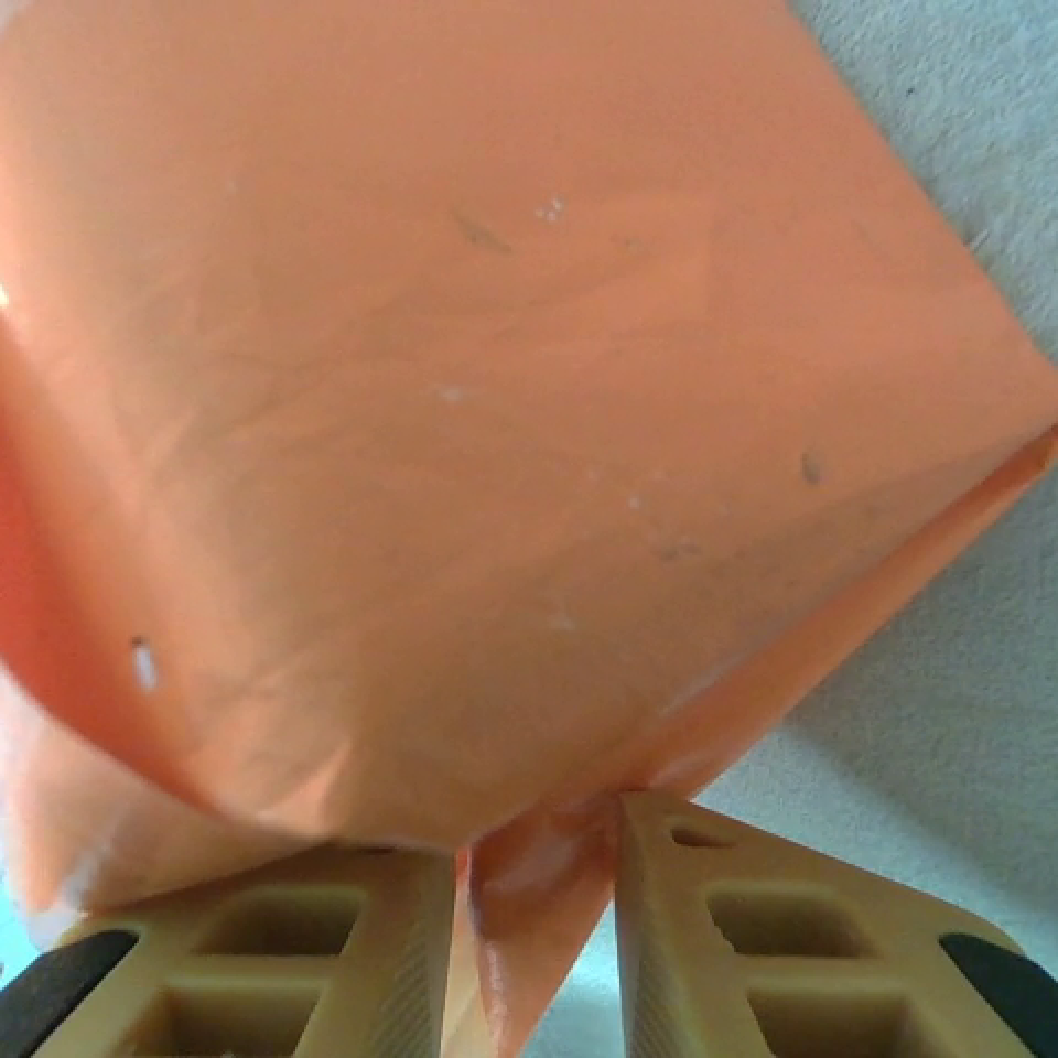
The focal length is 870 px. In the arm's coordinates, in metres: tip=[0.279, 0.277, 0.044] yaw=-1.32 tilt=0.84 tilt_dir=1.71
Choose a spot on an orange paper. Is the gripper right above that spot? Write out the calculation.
Orange paper: pixel (265, 243)
Where the gripper would land: (539, 837)
Error right in the image: about -0.014 m
Error up in the image: about 0.061 m
Image right, in the arm's axes = (cos(yaw), sin(yaw)) = (cos(-1.32), sin(-1.32)) = (0.248, -0.969)
Image up, in the arm's axes = (-sin(yaw), cos(yaw)) = (0.969, 0.248)
Move = error right * image right + error up * image up = -0.014 * (0.248, -0.969) + 0.061 * (0.969, 0.248) = (0.056, 0.029) m
Goal = tip + move = (0.279, 0.277) + (0.056, 0.029) = (0.335, 0.306) m
Length of the move = sqrt(0.056^2 + 0.029^2) = 0.063 m
Lined up (within 0.02 m)? 0.063 >= 0.02, so no
